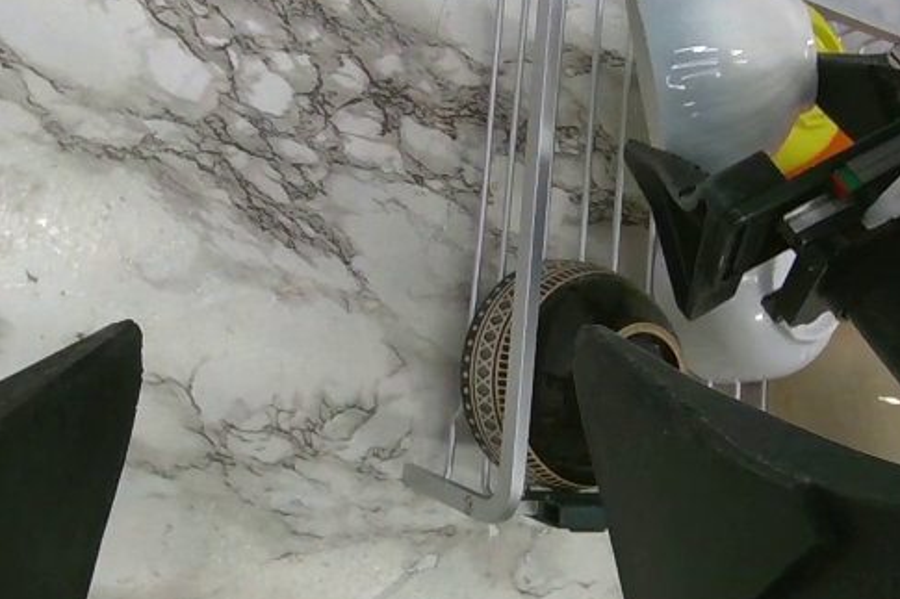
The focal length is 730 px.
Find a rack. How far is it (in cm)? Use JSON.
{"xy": [501, 492], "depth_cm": 30.1}
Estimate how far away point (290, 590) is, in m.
0.353
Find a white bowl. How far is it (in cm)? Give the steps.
Pixel: (724, 50)
Edge pixels: (637, 67), (814, 42)
Apparent size = sqrt((814 - 637)^2 + (67 - 42)^2) = 179 px
Physical size ≈ 7.2 cm
Depth = focal length * physical size / apparent size = 730 * 7.2 / 179 = 29.4 cm
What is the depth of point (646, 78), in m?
0.287
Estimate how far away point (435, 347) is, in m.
0.392
